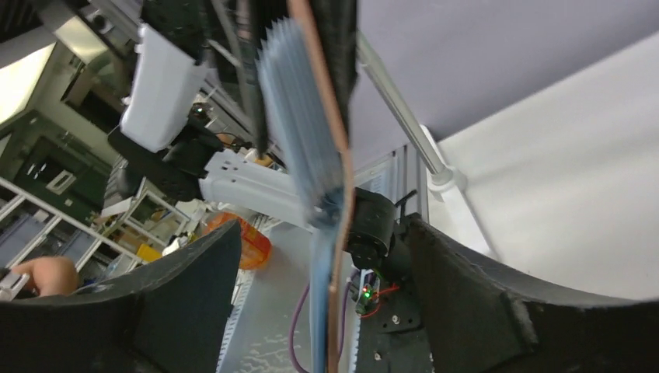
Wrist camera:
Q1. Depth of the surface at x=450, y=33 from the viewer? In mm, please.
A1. 564 millimeters

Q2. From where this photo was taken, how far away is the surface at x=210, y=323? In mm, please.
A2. 107 millimeters

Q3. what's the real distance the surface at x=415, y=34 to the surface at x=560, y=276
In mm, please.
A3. 432 millimeters

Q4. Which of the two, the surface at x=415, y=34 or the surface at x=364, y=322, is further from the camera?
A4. the surface at x=415, y=34

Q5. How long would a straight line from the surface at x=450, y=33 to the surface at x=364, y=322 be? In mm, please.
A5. 490 millimeters

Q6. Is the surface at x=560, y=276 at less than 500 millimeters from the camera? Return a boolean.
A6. true

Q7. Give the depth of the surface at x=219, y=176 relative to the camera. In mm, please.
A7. 432 millimeters

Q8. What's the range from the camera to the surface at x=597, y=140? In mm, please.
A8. 431 millimeters

